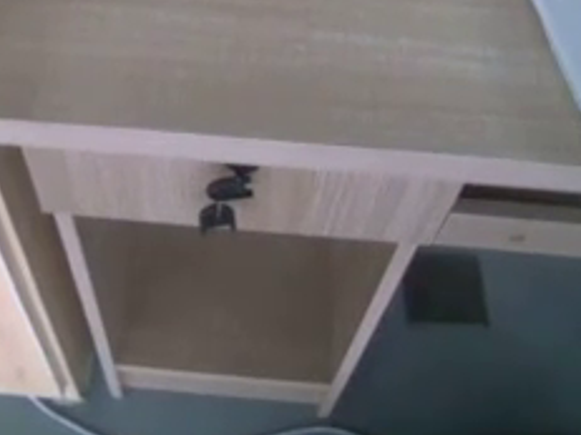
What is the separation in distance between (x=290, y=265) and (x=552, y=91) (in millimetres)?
589

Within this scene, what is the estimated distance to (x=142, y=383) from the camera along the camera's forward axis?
1.05 metres

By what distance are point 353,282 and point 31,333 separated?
336 mm

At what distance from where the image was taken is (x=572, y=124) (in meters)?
0.51

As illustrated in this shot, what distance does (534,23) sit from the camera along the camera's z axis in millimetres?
550

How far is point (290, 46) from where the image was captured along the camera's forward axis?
0.52 meters

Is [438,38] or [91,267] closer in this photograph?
[438,38]

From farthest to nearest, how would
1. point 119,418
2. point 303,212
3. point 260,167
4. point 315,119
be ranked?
point 119,418
point 303,212
point 260,167
point 315,119

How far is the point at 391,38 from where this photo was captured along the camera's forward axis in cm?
52.7

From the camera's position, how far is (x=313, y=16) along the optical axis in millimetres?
529

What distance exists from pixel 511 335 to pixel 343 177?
2.428 feet

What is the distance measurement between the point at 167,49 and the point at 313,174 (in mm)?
124

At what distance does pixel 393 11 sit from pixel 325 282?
572 mm

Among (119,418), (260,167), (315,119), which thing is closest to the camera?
(315,119)

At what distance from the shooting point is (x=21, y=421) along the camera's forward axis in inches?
42.11

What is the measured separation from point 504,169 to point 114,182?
247mm

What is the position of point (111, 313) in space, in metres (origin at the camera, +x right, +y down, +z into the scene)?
(-0.199, 0.106, 0.909)

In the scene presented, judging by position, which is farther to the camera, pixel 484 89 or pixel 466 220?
pixel 466 220

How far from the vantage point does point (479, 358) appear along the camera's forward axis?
1183mm

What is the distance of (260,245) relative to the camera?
1.08 metres

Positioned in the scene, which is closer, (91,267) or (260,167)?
(260,167)

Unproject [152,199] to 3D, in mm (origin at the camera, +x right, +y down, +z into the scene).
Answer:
(-96, -12, 564)

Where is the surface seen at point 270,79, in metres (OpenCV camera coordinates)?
(-0.013, -0.084, 0.500)
